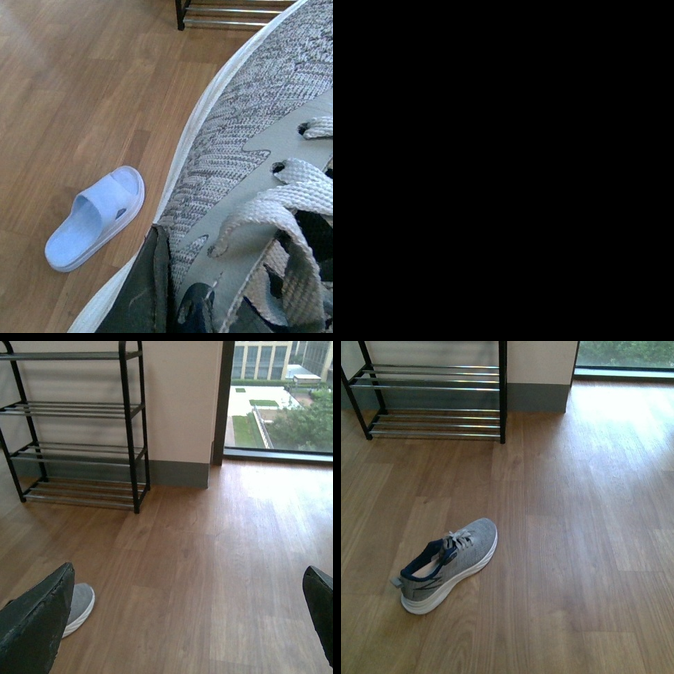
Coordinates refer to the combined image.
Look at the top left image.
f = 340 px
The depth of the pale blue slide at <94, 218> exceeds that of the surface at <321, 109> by 51.7 centimetres.
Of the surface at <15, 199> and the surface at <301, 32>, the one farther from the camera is the surface at <15, 199>.
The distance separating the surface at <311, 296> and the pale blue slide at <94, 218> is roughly 56.4 centimetres.
